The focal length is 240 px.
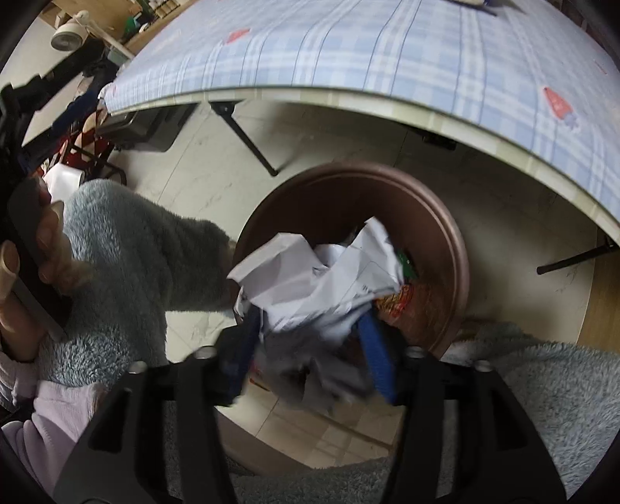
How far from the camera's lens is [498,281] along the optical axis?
452mm

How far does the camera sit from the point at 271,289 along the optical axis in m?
0.111

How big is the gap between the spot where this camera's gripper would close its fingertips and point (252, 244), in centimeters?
17.5

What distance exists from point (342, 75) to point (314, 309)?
0.133 m

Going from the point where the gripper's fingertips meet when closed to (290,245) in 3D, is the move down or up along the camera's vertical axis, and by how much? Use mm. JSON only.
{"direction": "up", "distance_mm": 38}

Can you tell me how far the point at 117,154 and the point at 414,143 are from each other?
1723 millimetres

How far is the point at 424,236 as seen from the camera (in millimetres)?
283

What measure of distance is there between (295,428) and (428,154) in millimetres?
842

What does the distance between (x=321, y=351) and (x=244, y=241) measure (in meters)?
0.194

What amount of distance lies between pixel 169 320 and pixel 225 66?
0.836 metres

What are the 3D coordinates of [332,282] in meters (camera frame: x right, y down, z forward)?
(0.010, 0.015, 0.105)

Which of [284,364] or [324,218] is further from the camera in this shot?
[324,218]

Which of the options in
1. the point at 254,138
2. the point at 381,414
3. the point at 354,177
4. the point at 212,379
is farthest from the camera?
the point at 254,138

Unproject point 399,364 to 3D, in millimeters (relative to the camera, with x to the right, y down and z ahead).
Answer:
(31, 40, 72)

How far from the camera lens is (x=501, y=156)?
0.095 meters

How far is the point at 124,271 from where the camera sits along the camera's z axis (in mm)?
191

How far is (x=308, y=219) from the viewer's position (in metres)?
0.338

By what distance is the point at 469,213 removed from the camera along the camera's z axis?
0.501 meters

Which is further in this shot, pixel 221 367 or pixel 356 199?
pixel 356 199

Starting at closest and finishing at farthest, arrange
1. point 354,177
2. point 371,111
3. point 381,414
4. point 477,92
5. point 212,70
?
point 477,92 < point 371,111 < point 212,70 < point 354,177 < point 381,414

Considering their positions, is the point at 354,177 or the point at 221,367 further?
the point at 354,177

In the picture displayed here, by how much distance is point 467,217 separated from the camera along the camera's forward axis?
19.72 inches

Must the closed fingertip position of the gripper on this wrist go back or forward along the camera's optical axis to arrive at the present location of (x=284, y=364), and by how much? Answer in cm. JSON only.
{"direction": "back", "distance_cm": 1.9}

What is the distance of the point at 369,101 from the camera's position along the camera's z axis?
0.118 meters

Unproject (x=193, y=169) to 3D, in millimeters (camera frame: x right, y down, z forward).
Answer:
(-447, -303, 800)

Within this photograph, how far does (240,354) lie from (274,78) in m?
0.168

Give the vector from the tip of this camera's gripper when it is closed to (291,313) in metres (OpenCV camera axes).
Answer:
(-0.010, -0.008, -0.028)
